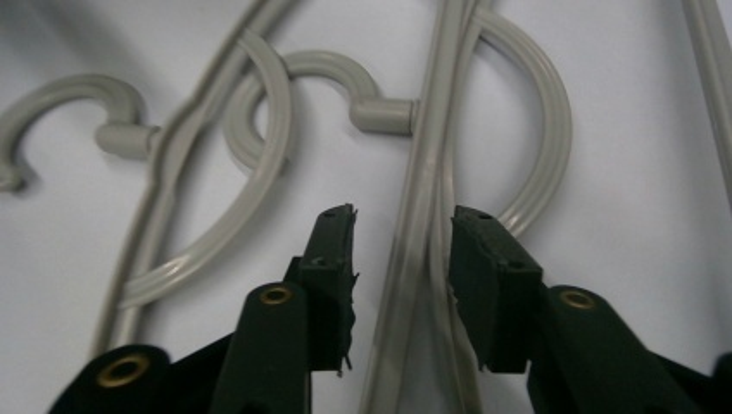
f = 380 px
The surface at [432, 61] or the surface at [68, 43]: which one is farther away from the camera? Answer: surface at [68, 43]
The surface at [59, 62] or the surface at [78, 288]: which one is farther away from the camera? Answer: surface at [59, 62]
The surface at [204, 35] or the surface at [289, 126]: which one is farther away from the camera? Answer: surface at [204, 35]
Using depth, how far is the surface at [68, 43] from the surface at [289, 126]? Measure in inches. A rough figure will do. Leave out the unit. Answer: 5
